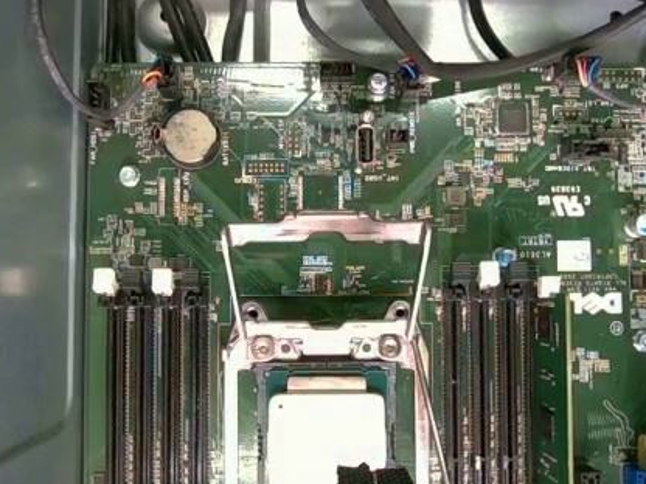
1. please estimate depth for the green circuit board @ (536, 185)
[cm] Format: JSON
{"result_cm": 23.4}
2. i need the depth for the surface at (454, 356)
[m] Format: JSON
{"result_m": 0.227}
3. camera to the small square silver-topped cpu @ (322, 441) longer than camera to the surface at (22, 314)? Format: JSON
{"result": true}
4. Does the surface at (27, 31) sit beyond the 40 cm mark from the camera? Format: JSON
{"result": false}
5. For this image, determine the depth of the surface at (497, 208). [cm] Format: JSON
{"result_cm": 23.3}
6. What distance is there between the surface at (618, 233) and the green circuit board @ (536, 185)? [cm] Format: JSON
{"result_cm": 3.6}
